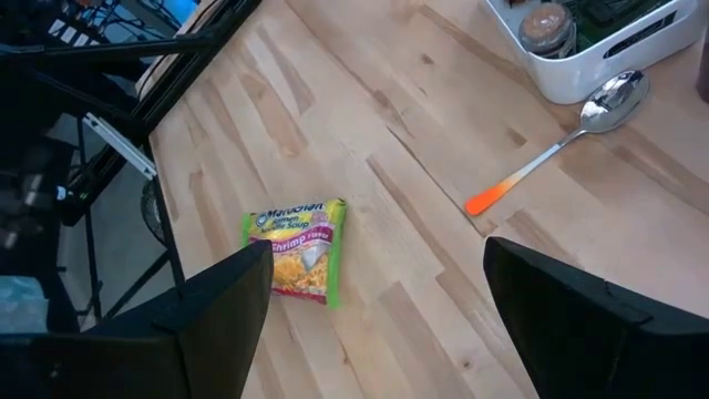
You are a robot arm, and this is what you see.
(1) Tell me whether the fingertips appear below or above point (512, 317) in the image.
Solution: above
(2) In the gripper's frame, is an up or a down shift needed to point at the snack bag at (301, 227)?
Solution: down
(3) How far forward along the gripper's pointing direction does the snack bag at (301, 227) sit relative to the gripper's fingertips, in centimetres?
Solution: ~25.1 cm
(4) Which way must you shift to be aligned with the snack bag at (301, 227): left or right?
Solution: left
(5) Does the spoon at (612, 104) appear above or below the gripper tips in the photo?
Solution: above
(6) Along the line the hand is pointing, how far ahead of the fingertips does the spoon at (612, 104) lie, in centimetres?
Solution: ~19.3 cm
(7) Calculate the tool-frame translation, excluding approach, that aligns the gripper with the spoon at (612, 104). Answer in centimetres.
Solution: right by 19.2 cm, up by 2.5 cm
